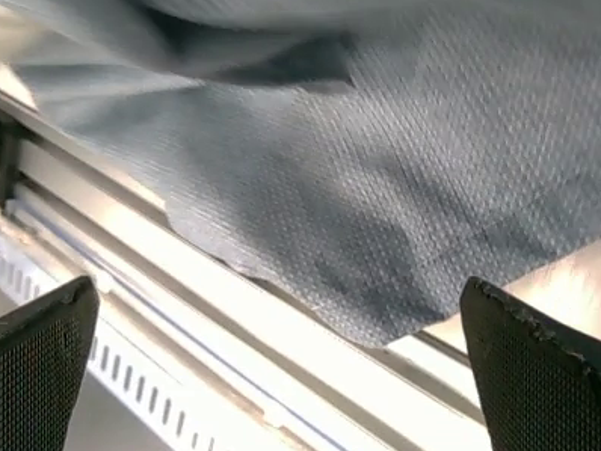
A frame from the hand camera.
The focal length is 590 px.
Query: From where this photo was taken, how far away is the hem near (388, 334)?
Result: 22.3 cm
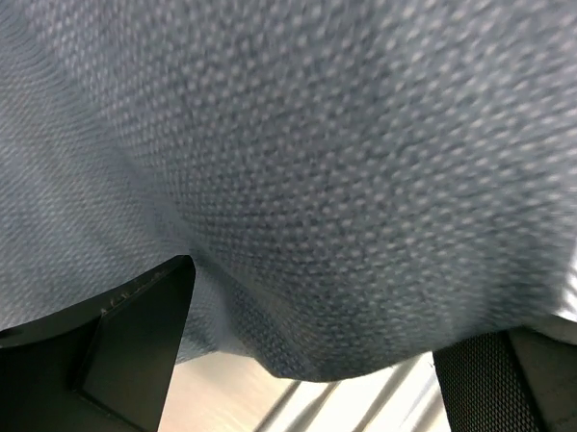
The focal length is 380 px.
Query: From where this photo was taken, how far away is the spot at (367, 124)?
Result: 7.2 cm
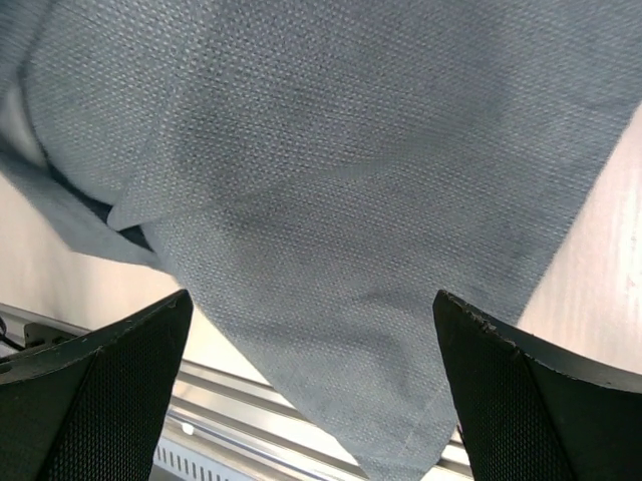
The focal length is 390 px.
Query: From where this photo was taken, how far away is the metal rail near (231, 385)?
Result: 34.2 cm
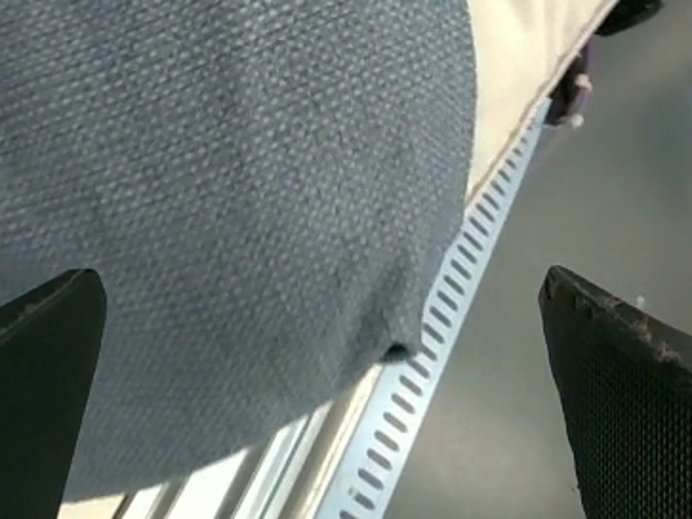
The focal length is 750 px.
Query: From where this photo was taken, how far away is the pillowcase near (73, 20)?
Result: 13.9 cm
